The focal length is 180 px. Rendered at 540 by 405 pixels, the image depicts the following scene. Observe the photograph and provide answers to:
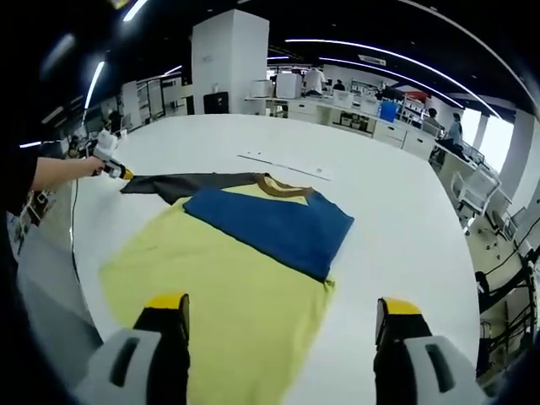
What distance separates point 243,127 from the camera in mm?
793

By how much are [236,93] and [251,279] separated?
9.568 feet

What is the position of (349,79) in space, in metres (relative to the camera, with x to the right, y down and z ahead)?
(2.473, -4.829, 4.574)

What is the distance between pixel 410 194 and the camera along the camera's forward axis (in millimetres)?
416

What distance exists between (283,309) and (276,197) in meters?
0.224

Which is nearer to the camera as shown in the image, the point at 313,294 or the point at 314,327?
the point at 314,327

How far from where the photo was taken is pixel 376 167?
20.54 inches

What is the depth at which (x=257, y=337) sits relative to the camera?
0.170m

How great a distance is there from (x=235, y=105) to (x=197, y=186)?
2624 millimetres

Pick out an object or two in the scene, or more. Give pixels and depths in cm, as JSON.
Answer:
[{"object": "garment", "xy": [228, 270], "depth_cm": 23.7}, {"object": "blue panel", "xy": [270, 228], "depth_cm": 29.5}, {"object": "white table", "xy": [396, 219], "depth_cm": 33.2}, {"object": "brown collar", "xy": [283, 187], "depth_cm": 38.7}, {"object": "thin pale strip", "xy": [283, 164], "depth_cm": 48.7}]

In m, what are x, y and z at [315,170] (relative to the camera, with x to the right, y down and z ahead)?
(0.096, -0.125, 0.468)

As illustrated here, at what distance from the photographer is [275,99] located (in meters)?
2.027

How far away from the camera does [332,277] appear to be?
23.4 cm

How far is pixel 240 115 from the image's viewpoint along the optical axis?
106.8 cm

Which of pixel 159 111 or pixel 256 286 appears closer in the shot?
pixel 256 286

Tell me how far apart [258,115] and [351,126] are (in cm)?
253.6

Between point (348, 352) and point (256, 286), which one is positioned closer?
point (348, 352)

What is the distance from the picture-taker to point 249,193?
36.7 cm
